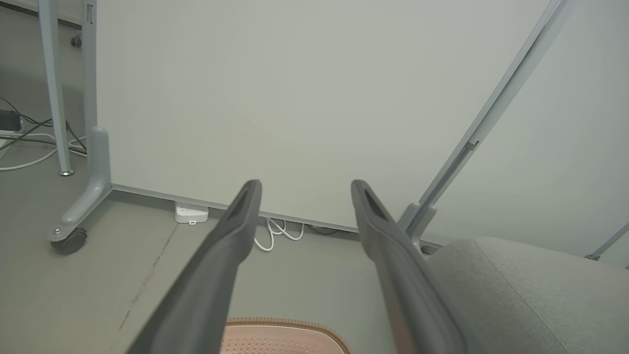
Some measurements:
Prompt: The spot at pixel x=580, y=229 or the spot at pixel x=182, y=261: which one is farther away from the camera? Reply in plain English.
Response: The spot at pixel x=580, y=229, it's more distant.

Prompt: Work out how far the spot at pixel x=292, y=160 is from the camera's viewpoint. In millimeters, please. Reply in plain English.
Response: Estimated at 687 mm.

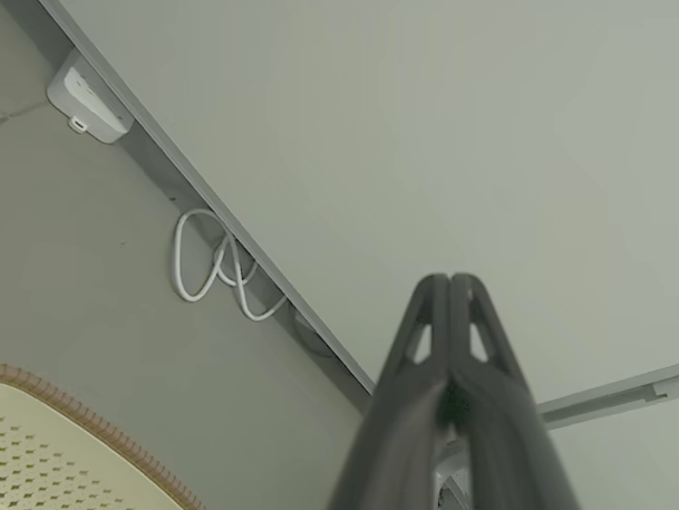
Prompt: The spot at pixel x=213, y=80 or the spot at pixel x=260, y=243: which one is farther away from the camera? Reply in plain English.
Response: The spot at pixel x=260, y=243, it's more distant.

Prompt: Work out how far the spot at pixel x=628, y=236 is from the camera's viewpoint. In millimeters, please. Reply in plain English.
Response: Estimated at 648 mm.

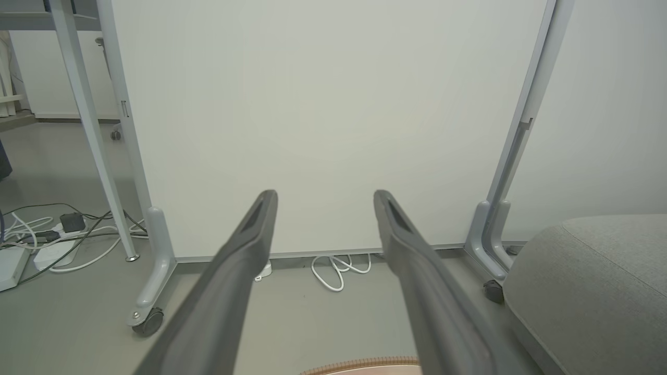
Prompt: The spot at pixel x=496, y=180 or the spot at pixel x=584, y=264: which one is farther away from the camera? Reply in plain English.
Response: The spot at pixel x=496, y=180, it's more distant.

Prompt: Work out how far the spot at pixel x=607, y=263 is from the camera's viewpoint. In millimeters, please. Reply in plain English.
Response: Estimated at 405 mm.

